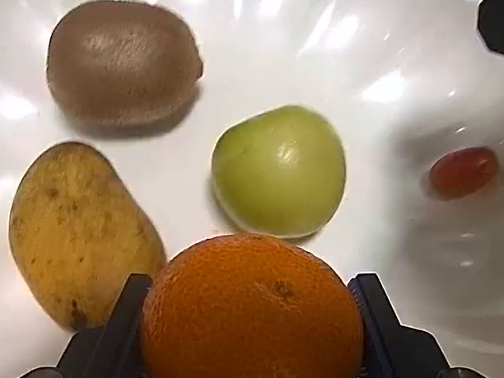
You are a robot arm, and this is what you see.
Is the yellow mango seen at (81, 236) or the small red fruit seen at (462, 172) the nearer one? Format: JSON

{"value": "yellow mango"}

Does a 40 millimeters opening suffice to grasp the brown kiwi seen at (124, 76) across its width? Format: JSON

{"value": false}

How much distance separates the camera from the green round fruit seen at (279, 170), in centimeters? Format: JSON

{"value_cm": 16.2}

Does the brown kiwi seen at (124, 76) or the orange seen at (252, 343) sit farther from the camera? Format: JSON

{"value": "brown kiwi"}

